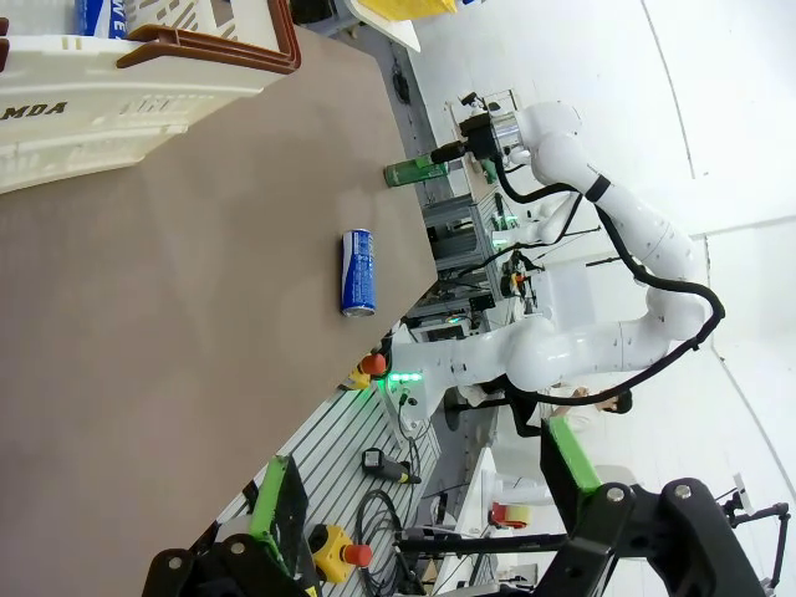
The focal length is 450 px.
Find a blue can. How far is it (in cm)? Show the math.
Position in the image: (360, 274)
Edge pixels: (358, 229), (358, 315)
Apparent size = 315 − 229 = 86 px
Real size ≈ 13.7 cm
Depth = focal length × real size / apparent size = 450 × 13.7 / 86 = 71.7 cm
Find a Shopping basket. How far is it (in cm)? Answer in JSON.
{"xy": [137, 87], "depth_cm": 20.7}
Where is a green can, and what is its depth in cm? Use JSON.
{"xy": [414, 173], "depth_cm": 93.2}
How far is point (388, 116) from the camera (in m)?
1.03
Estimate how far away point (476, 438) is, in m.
4.12
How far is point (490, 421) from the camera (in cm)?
438.6
